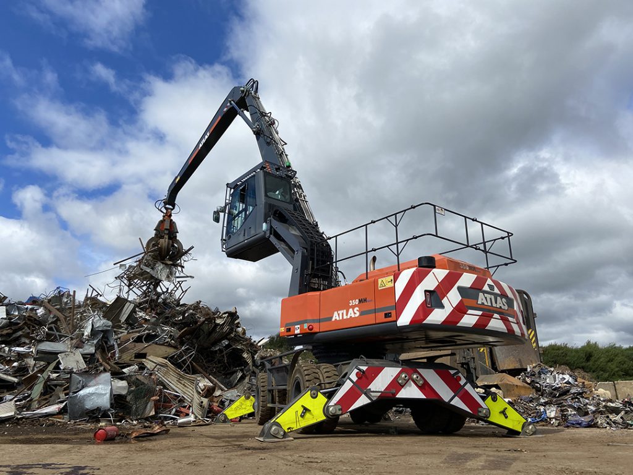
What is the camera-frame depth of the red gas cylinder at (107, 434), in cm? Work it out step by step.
Edge pixels: (93, 436), (119, 431)
Actual span across the view ≈ 32.9 cm
Span in the image = √((119 − 93)² + (436 − 431)²) = 26 px
Focal length ≈ 480 px
Depth = focal length × actual span / span in the image = 480 × 32.9 / 26 = 607.4 cm
